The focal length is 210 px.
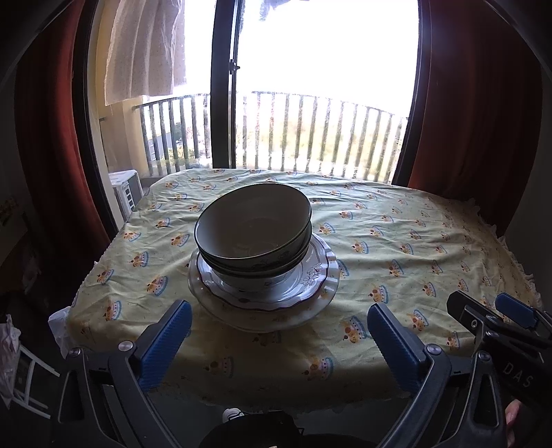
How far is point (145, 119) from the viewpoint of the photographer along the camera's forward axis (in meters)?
1.815

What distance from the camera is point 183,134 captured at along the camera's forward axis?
6.512 feet

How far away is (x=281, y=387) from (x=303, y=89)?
2.882 feet

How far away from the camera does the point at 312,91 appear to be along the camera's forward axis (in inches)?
26.02

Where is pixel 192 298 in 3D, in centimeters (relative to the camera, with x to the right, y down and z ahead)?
(-12.2, 8.2, 27.7)

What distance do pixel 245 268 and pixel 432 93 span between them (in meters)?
0.830

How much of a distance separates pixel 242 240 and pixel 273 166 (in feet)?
2.299

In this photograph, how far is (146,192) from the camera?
481mm

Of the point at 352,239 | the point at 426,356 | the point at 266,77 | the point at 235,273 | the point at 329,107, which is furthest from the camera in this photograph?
the point at 329,107

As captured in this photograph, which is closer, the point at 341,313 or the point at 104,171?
the point at 341,313

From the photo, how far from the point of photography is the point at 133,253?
0.328 metres

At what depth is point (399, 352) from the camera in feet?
0.231

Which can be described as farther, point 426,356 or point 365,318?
point 365,318

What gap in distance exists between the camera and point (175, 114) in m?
1.807

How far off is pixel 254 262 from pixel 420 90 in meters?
0.922

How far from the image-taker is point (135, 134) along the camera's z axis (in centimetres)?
187.1

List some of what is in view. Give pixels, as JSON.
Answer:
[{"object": "white plastic chair", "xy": [27, 382]}]

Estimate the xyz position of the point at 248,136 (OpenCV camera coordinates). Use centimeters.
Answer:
(-12.1, -42.6, 78.3)
